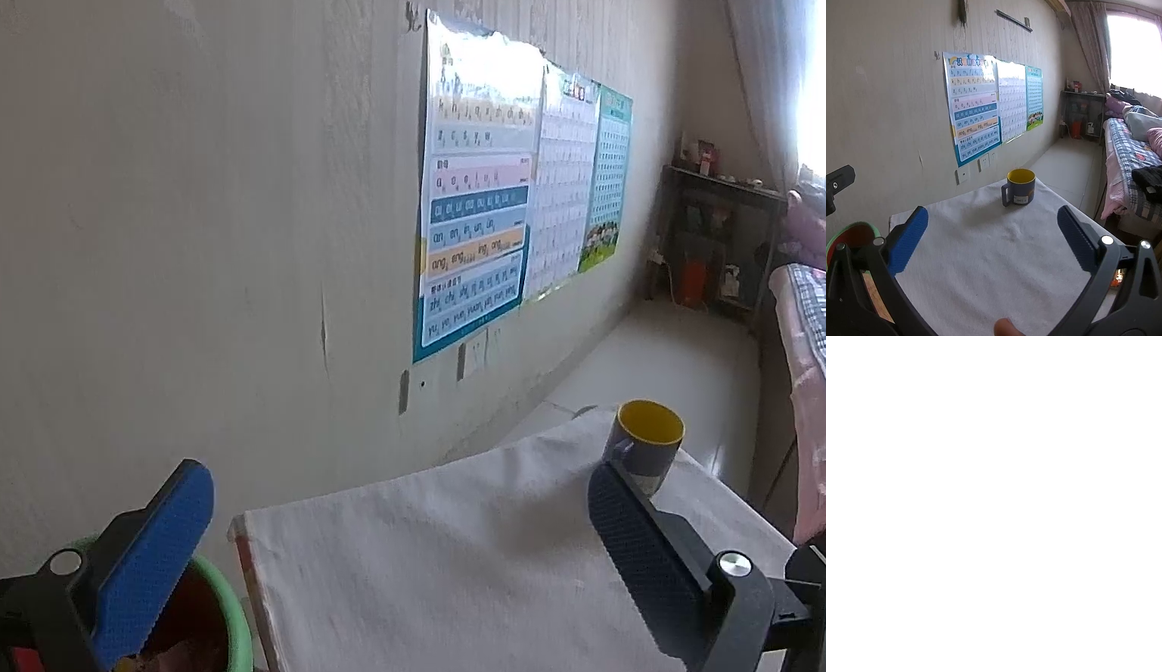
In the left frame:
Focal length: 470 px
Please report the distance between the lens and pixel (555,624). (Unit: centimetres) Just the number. 33.0
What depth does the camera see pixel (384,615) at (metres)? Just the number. 0.339
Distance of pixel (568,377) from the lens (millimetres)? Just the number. 1561
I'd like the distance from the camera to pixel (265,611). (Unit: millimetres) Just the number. 325
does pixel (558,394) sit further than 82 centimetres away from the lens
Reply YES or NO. YES
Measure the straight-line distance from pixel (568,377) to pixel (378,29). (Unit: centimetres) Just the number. 131.7
